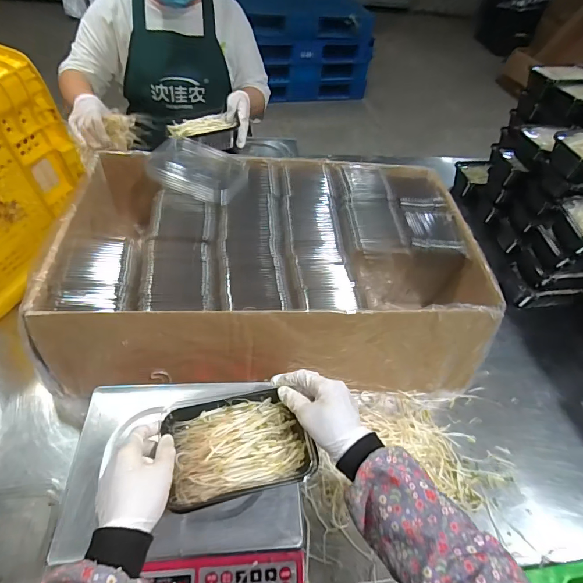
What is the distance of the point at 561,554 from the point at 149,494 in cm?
62.8

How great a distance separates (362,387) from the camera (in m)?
0.706

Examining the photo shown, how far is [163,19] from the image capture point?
1.016m

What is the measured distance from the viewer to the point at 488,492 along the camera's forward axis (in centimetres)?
62.6

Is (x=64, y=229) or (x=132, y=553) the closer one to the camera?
(x=132, y=553)

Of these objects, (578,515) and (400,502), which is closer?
(400,502)

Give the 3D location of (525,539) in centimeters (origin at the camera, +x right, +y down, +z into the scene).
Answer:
(36.5, 38.7, 59.4)

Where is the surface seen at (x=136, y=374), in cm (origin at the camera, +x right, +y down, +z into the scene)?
(-25.6, 13.7, 62.8)

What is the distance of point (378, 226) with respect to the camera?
764 mm

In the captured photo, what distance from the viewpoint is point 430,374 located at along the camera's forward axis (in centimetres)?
68.8

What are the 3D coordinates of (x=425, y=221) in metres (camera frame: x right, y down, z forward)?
(0.268, -0.139, 0.761)

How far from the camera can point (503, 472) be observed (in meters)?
0.645

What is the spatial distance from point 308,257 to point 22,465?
0.776 meters

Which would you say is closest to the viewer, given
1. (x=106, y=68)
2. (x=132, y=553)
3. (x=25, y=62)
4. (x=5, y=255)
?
(x=132, y=553)

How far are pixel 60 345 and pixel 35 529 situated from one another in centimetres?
25.4

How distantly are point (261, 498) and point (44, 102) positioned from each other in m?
0.730

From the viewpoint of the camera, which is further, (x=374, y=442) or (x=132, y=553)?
(x=374, y=442)

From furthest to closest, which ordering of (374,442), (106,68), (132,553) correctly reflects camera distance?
(106,68) → (374,442) → (132,553)

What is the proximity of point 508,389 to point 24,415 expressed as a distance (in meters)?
0.880

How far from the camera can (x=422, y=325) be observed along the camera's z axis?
61.5 centimetres

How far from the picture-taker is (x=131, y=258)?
629mm

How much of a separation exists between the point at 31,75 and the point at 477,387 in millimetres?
950

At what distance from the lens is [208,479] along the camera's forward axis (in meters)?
0.444
